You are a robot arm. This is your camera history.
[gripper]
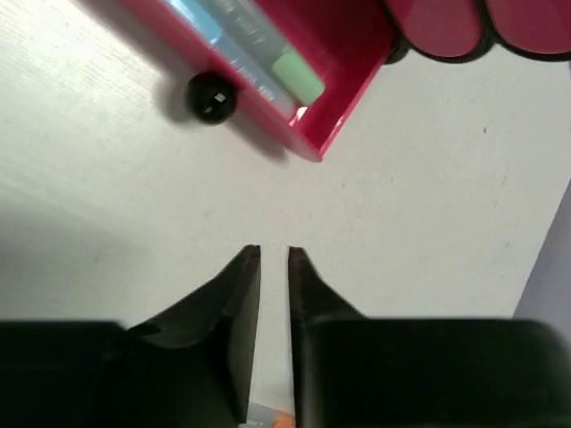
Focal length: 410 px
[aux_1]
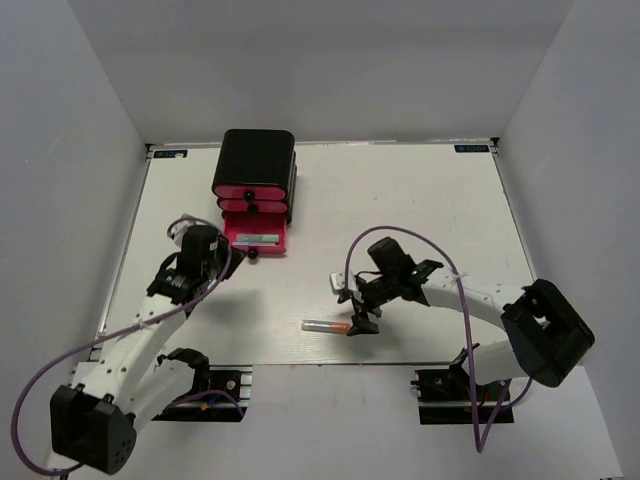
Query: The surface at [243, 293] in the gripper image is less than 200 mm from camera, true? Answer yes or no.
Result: Yes.
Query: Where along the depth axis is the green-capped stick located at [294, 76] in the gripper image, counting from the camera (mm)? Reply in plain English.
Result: About 267 mm.
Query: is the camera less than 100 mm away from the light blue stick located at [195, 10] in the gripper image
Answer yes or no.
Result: No.
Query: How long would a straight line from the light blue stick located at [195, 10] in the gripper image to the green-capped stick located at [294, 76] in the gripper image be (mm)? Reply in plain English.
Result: Close to 77 mm.
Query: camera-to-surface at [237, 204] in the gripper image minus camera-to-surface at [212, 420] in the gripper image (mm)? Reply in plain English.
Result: My estimate is 226 mm.
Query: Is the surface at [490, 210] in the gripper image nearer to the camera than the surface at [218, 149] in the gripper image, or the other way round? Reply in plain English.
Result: The surface at [218, 149] in the gripper image is in front.
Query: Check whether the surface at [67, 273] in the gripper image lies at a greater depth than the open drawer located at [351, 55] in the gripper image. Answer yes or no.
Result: No.
